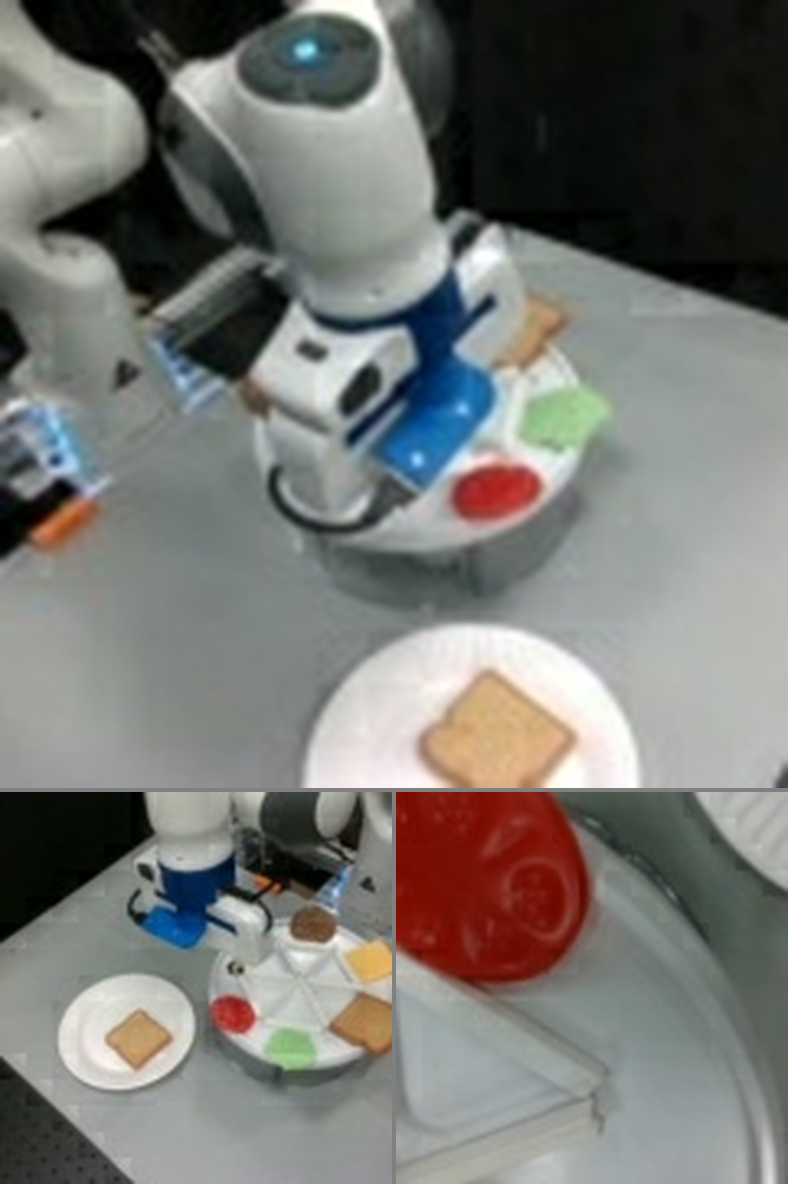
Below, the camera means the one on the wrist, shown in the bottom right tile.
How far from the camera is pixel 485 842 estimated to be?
4.90 inches

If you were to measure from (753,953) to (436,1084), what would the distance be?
0.14 m

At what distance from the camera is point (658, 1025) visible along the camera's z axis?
148 mm

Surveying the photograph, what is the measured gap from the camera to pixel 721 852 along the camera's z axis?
213 mm

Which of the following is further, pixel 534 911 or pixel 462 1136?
pixel 462 1136

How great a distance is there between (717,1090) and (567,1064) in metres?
0.05

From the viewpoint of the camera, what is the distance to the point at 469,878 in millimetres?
129

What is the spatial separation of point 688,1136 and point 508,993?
7.3 cm

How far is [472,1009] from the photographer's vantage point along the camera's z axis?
0.486 feet

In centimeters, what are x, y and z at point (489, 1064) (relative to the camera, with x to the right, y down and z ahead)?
(-3.8, 2.0, 16.0)

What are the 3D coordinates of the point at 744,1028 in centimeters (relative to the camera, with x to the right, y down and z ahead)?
(3.9, 0.7, 14.3)

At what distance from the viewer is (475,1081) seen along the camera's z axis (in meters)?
0.16

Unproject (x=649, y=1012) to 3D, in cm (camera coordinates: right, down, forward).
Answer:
(1.2, 0.3, 14.7)

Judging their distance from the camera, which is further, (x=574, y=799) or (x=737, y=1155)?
(x=574, y=799)

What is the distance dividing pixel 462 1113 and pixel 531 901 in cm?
7.9

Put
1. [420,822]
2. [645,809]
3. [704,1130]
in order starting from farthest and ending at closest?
[645,809], [704,1130], [420,822]

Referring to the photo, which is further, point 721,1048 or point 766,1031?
point 766,1031

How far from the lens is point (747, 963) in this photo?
0.23 m

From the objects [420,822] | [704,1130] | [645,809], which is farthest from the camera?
[645,809]

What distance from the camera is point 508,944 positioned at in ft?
0.45

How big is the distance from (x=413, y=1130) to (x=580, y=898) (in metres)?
0.10

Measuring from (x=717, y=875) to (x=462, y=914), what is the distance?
123mm

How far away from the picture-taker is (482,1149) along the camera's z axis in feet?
0.52
